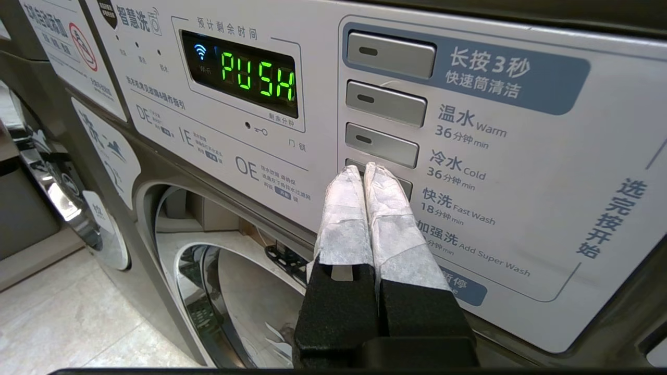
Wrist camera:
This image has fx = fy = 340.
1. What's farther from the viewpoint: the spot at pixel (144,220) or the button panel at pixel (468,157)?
spot at pixel (144,220)
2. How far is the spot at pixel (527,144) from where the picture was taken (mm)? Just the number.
92
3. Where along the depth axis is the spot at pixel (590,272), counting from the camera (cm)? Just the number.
10.1
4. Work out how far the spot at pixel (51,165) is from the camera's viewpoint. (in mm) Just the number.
741
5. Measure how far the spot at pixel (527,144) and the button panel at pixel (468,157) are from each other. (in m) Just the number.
0.017
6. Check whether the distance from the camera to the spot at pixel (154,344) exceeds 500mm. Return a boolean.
true
